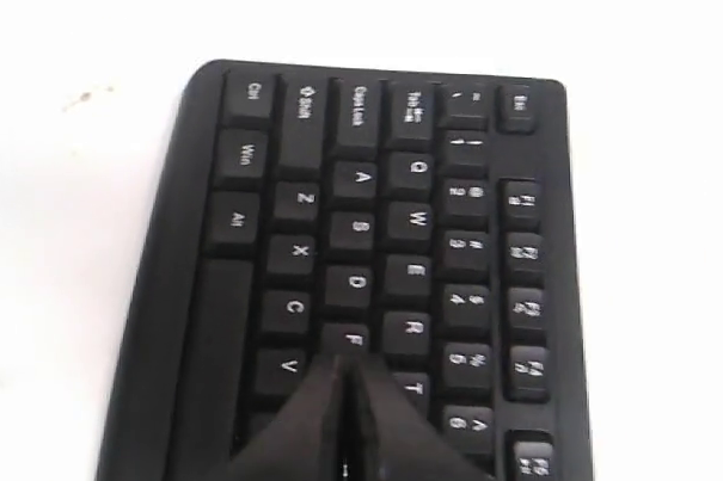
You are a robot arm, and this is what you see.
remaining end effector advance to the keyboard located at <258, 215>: 8.6 centimetres.
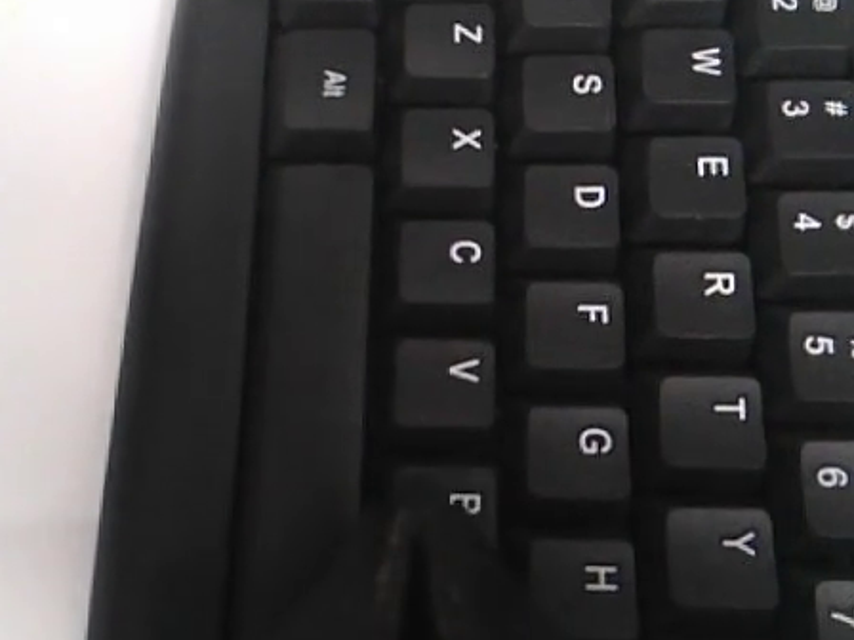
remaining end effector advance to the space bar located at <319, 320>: 3.4 centimetres.
